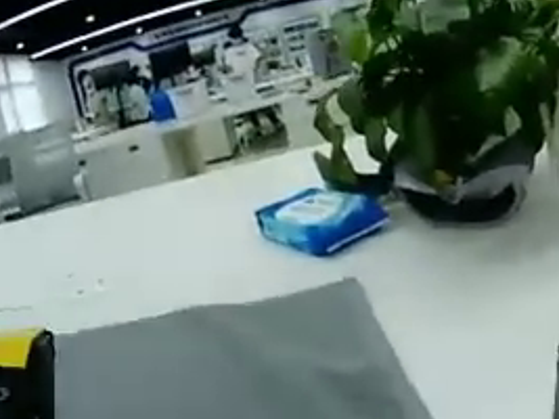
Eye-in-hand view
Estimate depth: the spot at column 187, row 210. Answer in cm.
87.3cm
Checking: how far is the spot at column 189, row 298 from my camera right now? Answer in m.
0.518m
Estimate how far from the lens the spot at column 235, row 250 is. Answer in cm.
62.9cm
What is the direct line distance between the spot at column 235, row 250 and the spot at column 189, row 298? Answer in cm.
13.0cm
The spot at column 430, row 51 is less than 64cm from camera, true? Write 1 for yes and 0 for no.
1
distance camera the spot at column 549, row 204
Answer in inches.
18.8in
